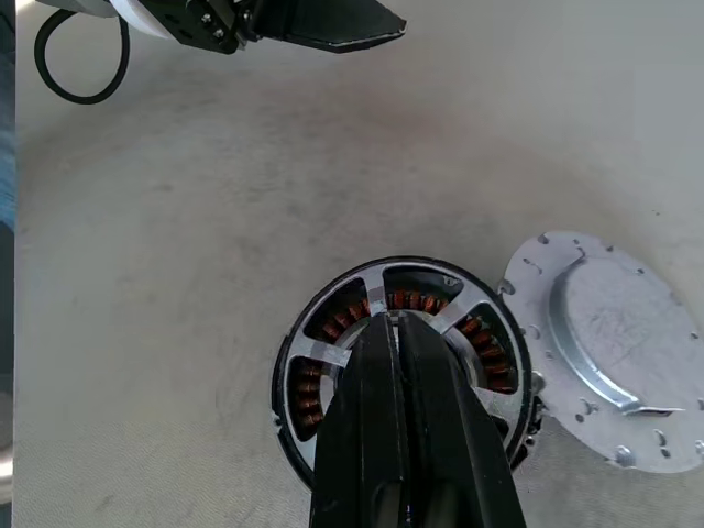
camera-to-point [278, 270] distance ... 20.9cm.
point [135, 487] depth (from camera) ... 16.2cm.
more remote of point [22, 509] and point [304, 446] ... Point [22, 509].
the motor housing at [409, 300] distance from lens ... 12.8cm.
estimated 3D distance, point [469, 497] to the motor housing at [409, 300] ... 7.4cm.
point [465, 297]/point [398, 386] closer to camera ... Point [398, 386].
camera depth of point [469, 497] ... 5.8cm.
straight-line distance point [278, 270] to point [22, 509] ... 13.5cm.
